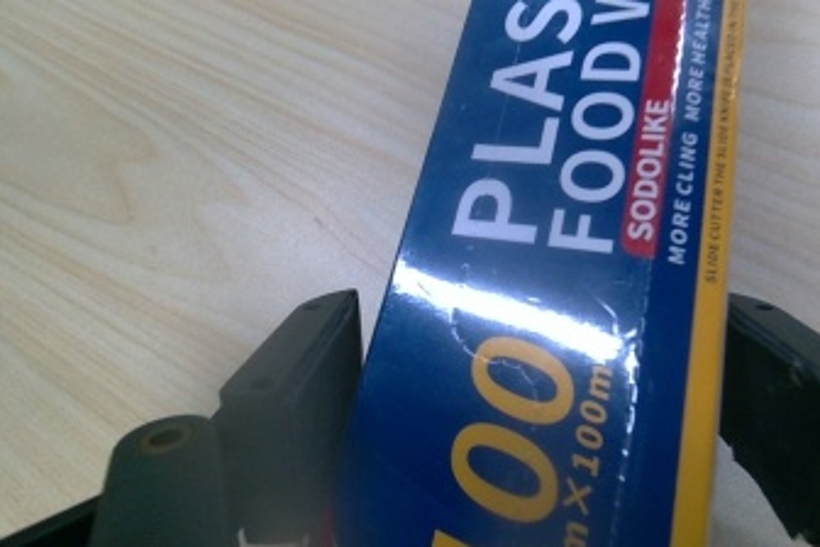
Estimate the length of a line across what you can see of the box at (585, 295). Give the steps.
Actual size ≈ 4.3 cm
Opposite edges: (391, 281), (722, 306)
Size in the image = √((722 - 391)² + (306 - 281)²) = 332 px
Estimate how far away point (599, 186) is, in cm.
7.2
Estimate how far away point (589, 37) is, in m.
0.081
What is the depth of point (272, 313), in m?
0.142
